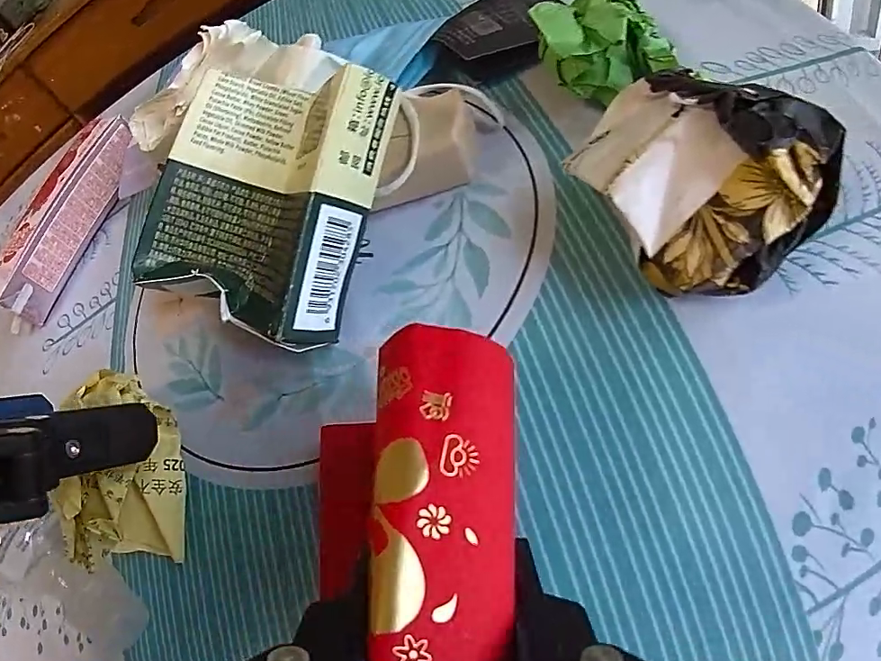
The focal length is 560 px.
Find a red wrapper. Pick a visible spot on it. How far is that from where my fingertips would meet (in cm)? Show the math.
Where the fingertips would meet: pixel (450, 557), depth ≈ 12.9 cm
Red wrapper: pixel (440, 526), depth ≈ 9.1 cm
Ahead = object depth - fingertip depth = 9.1 - 12.9 = -3.8 cm
Right of the fingertips ≈ -0.2 cm
Down from the fingertips ≈ -1.6 cm
Distance = √(ahead² + right² + down²) = √((-3.8)² + (-0.2)² + (-1.6)²) = 4.1 cm
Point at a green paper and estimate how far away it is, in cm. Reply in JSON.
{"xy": [599, 41], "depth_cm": 15.3}
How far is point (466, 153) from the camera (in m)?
0.190
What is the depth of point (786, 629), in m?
0.119
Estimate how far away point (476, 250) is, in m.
0.188
